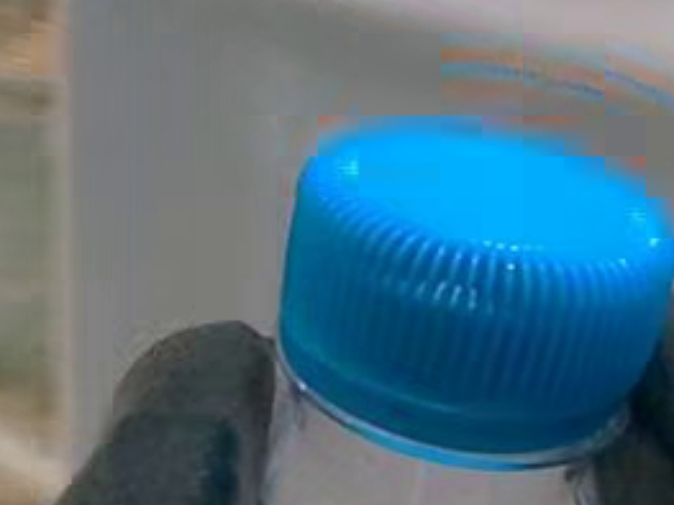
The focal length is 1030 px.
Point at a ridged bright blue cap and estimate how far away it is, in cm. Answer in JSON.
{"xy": [477, 288], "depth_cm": 6.8}
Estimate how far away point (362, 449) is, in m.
0.080
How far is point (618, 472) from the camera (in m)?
0.080
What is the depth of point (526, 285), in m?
0.068
